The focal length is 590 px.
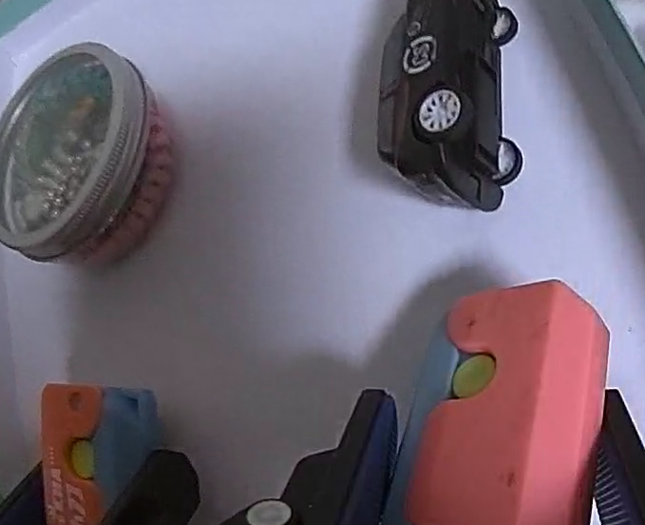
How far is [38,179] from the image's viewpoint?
173 mm

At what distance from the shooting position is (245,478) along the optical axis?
15.5 centimetres

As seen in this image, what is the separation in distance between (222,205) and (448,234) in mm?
70

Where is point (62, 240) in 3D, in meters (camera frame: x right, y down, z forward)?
(-0.078, -0.006, 0.161)

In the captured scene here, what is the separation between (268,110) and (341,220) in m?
0.046

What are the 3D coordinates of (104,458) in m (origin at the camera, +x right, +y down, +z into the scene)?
(-0.060, 0.050, 0.142)

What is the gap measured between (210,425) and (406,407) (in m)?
0.058

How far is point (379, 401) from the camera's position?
4.30 inches

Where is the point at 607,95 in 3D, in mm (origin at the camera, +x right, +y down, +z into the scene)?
(75, -46, 140)

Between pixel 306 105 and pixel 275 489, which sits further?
pixel 306 105

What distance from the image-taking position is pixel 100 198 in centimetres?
15.8

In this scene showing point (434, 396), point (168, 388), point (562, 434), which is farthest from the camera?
point (168, 388)

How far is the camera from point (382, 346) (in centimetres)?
14.8

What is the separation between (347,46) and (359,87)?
0.017 metres

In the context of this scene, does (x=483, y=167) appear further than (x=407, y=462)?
Yes

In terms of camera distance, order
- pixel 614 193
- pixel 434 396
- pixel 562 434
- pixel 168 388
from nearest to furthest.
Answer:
pixel 562 434, pixel 434 396, pixel 614 193, pixel 168 388

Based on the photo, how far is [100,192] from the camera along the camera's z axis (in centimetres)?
15.7

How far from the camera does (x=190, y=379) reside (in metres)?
0.168

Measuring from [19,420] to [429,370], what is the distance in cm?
16.2

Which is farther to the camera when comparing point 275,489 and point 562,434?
point 275,489

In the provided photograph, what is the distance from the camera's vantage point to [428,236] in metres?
0.150

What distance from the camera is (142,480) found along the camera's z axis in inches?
5.32

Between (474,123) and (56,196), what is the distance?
126 mm
